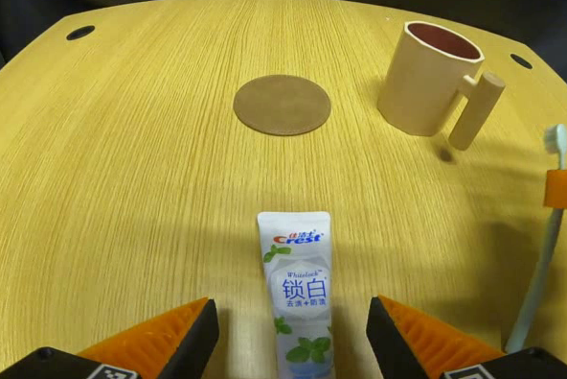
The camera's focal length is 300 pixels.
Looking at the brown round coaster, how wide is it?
3.3 in

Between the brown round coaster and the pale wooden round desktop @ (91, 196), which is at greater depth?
the brown round coaster

